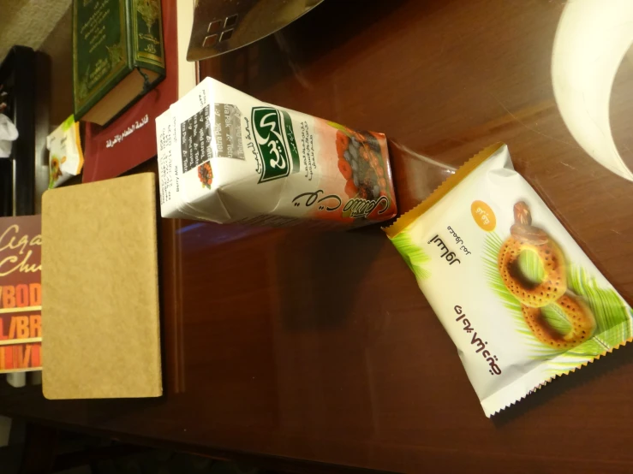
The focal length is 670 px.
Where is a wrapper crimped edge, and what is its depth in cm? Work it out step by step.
Pixel: (440, 191)
Endpoints: (387, 235), (500, 142)
Apparent size = sqrt((500 - 387)**2 + (235 - 142)**2) = 146 px
True size ~ 6.3 cm
Depth = focal length * true size / apparent size = 670 * 6.3 / 146 = 28.9 cm
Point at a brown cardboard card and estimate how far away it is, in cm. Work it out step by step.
Pixel: (100, 291)
Endpoints: (98, 397), (102, 181)
Apparent size = sqrt((102 - 98)**2 + (397 - 181)**2) = 216 px
True size ~ 13.7 cm
Depth = focal length * true size / apparent size = 670 * 13.7 / 216 = 42.5 cm
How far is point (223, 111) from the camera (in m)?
0.247
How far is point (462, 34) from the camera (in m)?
0.293
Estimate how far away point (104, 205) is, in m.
0.430
